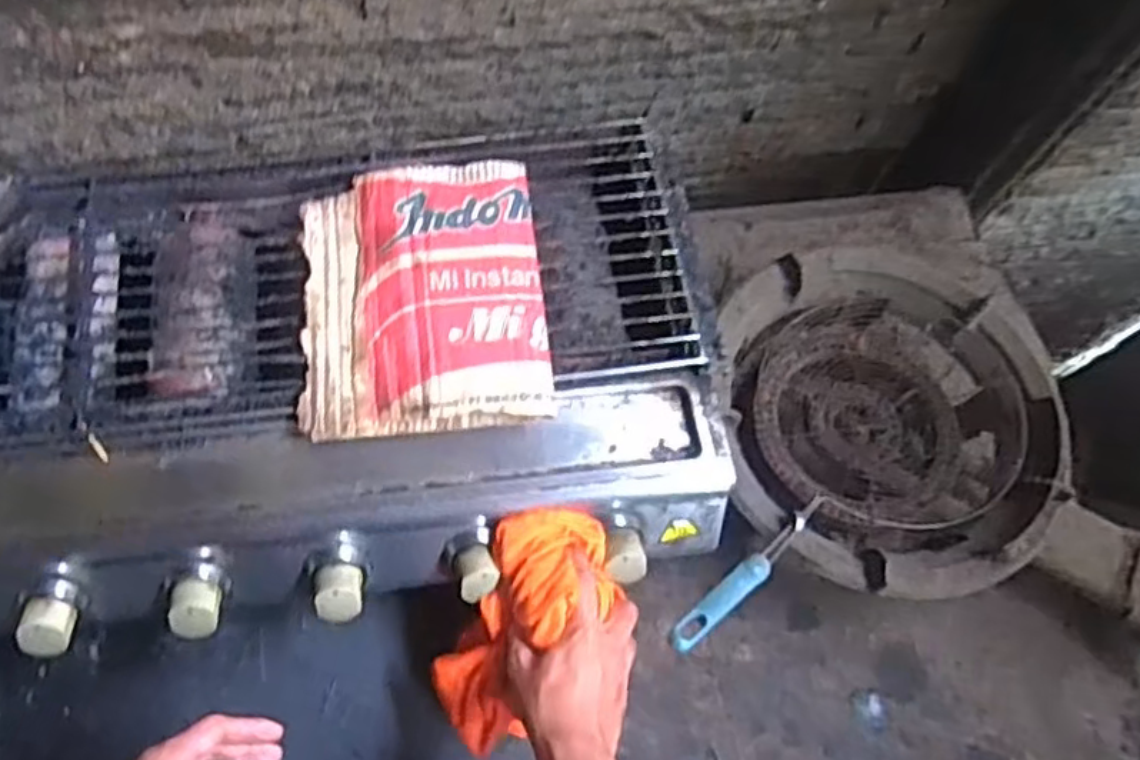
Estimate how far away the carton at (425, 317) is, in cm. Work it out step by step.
Opposite edges: (425, 166), (425, 434)
True size: about 22.3 cm
Apparent size = 434 - 166 = 268 px
Focal length: about 860 px
Depth = focal length * true size / apparent size = 860 * 22.3 / 268 = 71.6 cm
